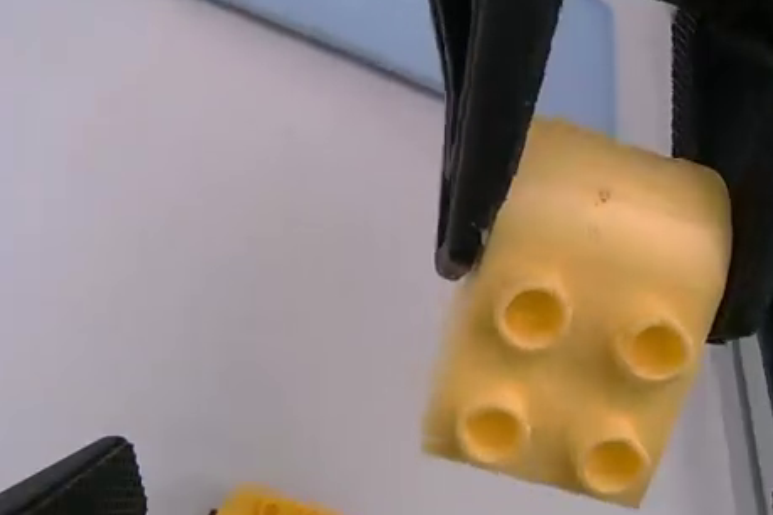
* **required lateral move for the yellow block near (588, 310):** Right
